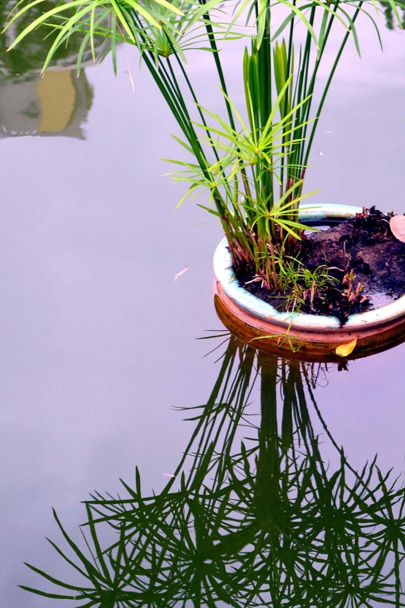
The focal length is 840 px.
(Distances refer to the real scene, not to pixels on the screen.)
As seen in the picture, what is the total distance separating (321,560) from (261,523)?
15 cm

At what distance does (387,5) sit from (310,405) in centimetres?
198

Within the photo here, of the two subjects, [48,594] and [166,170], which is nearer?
[48,594]

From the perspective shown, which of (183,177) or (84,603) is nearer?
(84,603)

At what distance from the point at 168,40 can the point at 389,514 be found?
43.9 inches

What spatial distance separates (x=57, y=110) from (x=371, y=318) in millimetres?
1588

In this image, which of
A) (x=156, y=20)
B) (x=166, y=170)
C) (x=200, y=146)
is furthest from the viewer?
(x=166, y=170)

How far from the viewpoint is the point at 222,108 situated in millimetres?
2953

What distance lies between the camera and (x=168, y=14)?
1.88 metres

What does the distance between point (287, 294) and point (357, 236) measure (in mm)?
272

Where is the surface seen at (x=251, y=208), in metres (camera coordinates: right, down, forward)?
(0.12, -0.23, 2.02)

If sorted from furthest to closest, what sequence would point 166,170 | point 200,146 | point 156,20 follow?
point 166,170
point 200,146
point 156,20

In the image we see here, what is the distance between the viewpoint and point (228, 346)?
2202 mm

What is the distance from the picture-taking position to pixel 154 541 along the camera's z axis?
183 cm

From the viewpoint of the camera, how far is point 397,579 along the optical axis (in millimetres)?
1706

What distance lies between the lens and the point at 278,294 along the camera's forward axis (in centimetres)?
215

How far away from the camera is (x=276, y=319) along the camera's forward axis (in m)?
2.08

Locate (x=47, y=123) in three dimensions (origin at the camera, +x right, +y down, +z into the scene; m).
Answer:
(-0.56, -0.65, 3.04)

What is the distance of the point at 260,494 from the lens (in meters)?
1.90

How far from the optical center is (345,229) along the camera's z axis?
2273 millimetres

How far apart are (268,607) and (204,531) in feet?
0.74

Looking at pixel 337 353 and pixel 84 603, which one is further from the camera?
pixel 337 353

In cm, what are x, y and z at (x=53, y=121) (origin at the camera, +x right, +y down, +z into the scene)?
(-54, -66, 304)
